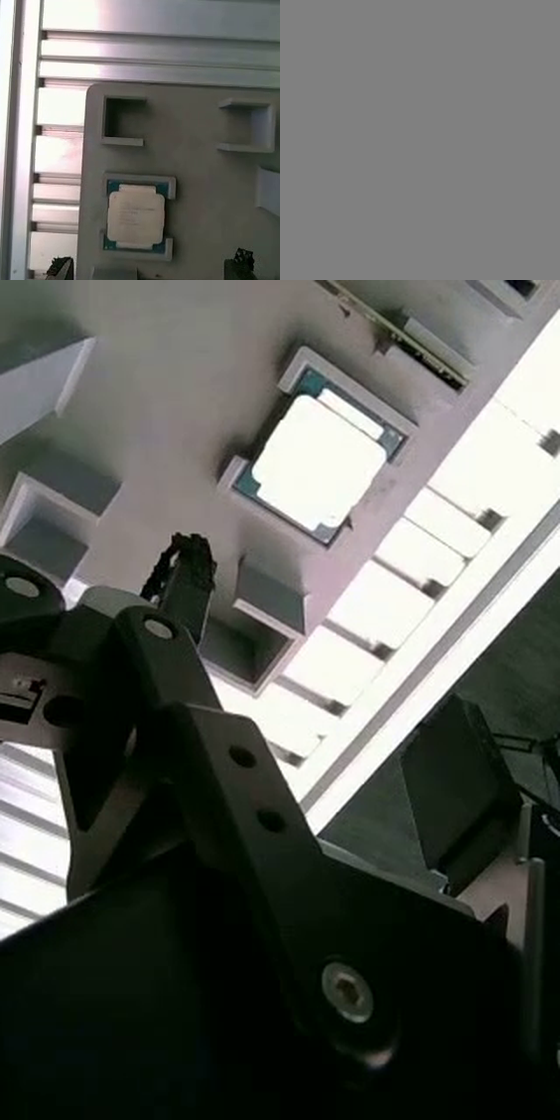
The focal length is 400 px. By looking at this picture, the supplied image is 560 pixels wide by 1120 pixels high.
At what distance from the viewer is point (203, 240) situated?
12.70 inches

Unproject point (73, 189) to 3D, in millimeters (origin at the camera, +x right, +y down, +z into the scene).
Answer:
(-55, 40, 326)

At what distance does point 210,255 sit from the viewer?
12.72 inches

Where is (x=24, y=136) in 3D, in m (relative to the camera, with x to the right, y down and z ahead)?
(-0.096, -0.003, 0.324)

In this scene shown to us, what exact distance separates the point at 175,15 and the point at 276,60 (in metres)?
0.092

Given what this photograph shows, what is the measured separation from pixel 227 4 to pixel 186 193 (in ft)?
0.524

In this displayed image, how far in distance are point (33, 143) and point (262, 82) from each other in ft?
0.645

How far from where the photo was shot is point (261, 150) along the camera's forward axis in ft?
0.926

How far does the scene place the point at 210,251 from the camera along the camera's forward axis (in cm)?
32.3

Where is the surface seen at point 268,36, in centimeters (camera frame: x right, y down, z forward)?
(10.7, -8.6, 32.5)

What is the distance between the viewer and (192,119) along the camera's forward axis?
0.319 metres

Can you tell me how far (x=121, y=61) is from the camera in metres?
0.325

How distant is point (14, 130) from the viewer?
12.89 inches

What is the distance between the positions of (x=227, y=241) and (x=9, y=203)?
0.595 ft

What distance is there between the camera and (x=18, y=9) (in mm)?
321

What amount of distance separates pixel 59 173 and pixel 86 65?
9.2cm

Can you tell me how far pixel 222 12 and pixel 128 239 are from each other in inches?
7.81

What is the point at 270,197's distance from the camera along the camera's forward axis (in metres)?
0.297
